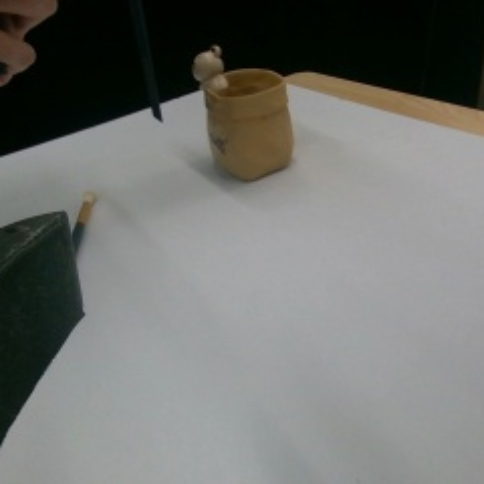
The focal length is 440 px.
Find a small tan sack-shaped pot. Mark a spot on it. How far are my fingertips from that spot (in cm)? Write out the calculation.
Where the fingertips would meet: pixel (306, 267), depth: about 11.2 cm
Small tan sack-shaped pot: pixel (249, 124), depth: about 36.0 cm
Ahead = object depth - fingertip depth = 36.0 - 11.2 = 24.8 cm
Right of the fingertips: about -2.7 cm
Down from the fingertips: about -10.3 cm
Straight-line distance = sqrt(ahead^2 + right^2 + down^2) = sqrt(24.8^2 + (-2.7)^2 + (-10.3)^2) = 27.0 cm
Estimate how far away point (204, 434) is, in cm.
20.3
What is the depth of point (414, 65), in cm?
141.0
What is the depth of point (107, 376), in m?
0.238
